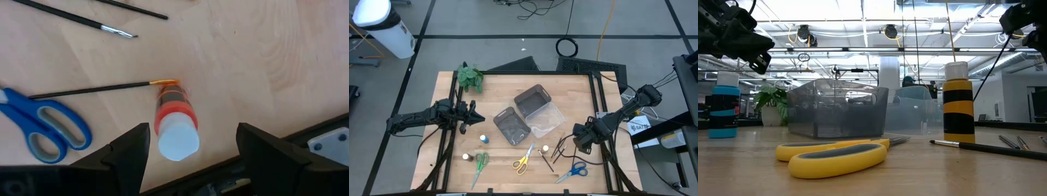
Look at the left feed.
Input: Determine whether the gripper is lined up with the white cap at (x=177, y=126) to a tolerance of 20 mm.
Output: Yes.
